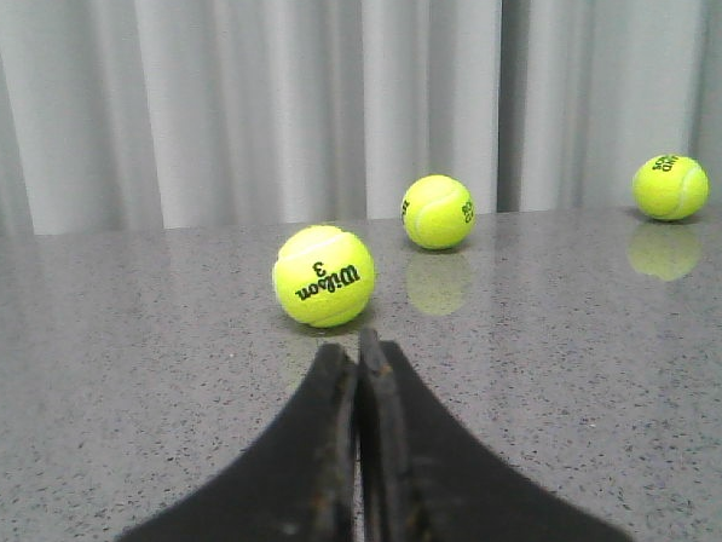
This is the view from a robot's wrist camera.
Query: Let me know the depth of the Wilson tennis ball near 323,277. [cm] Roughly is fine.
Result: 37
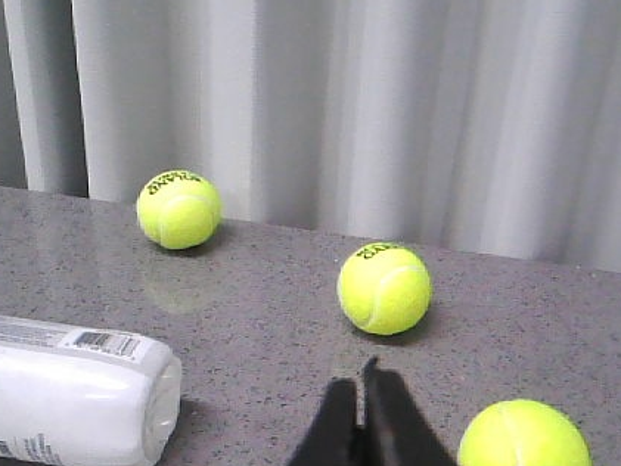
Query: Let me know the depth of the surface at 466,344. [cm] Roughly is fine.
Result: 53
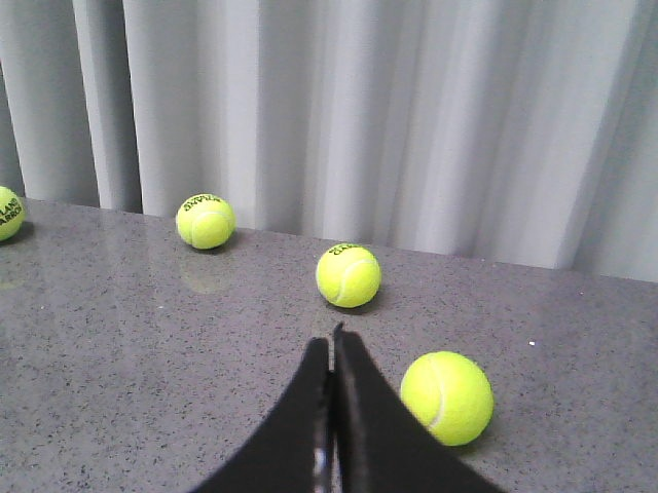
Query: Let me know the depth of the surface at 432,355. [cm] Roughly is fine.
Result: 38
